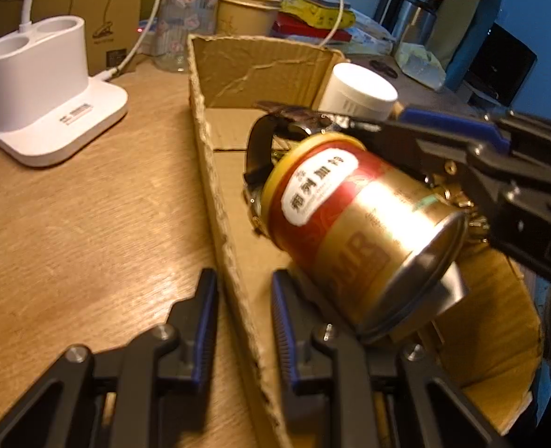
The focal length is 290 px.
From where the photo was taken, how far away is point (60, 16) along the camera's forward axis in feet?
0.455

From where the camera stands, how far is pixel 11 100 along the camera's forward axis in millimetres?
114

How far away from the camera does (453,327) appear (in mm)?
133

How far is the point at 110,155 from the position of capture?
0.527 ft

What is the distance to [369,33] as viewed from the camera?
50.2 centimetres

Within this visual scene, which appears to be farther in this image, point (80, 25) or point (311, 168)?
point (80, 25)

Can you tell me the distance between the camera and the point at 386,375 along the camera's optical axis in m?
0.069

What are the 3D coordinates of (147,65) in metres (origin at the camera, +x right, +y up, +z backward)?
(-0.132, 0.167, -0.248)

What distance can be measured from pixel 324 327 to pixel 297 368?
1.6cm

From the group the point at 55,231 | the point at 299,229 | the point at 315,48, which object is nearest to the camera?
the point at 299,229

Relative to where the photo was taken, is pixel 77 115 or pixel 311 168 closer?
pixel 311 168

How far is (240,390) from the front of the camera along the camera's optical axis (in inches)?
4.30

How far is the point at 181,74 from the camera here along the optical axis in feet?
0.822

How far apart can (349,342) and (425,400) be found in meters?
0.029

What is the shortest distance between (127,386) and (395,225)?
0.079 m

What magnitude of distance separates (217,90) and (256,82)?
0.033 metres

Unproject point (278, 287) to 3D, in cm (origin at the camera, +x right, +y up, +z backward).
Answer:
(0.1, -2.4, -10.8)

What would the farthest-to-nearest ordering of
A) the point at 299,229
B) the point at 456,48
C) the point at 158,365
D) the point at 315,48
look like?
the point at 456,48
the point at 315,48
the point at 299,229
the point at 158,365

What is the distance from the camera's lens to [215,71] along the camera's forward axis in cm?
19.2

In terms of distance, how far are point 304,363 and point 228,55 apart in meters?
0.202

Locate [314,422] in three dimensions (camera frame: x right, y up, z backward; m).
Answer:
(0.020, -0.089, -0.107)

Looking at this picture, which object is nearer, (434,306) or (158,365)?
(158,365)

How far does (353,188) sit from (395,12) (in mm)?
1250
